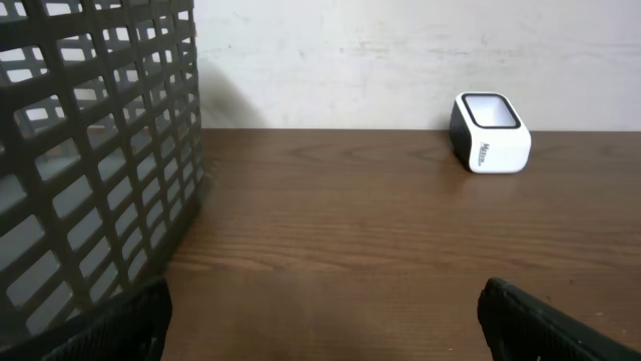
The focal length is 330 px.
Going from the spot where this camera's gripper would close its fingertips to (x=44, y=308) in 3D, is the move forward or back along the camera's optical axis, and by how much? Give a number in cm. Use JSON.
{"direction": "forward", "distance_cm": 7.0}

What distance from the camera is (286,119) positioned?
585mm

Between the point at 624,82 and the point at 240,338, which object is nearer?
the point at 240,338

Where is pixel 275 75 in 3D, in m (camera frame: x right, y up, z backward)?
(-0.080, 0.175, -0.541)

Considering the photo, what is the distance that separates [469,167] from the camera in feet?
1.558

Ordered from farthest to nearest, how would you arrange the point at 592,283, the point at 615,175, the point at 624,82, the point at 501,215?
the point at 624,82 → the point at 615,175 → the point at 501,215 → the point at 592,283

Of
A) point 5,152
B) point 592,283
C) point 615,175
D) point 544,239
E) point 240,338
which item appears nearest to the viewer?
point 5,152

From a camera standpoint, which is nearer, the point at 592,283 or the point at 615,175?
the point at 592,283

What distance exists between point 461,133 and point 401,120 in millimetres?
131

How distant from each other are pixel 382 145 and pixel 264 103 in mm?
216

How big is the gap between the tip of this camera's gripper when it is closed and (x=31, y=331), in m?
0.162

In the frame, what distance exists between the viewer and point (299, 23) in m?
0.500

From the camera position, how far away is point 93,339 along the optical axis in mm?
69

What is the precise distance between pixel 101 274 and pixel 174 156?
12.3 centimetres

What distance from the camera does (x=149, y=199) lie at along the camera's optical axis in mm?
263

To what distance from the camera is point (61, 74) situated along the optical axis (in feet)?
0.522

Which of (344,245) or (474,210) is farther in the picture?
(474,210)

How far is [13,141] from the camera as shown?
137mm

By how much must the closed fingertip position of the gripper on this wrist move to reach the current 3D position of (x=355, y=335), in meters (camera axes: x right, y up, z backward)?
(0.026, -0.092, -0.168)

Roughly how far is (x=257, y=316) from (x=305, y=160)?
275 mm

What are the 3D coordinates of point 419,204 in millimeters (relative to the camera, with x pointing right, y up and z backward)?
(122, -30, -418)

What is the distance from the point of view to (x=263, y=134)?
23.04 inches

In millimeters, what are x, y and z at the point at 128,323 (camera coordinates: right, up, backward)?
(-49, -36, -80)

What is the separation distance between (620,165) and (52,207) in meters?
0.704

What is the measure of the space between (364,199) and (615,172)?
1.322 feet

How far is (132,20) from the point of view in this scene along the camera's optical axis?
0.214 m

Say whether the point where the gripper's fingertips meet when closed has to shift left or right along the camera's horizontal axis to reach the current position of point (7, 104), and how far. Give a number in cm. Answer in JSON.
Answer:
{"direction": "left", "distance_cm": 12.9}
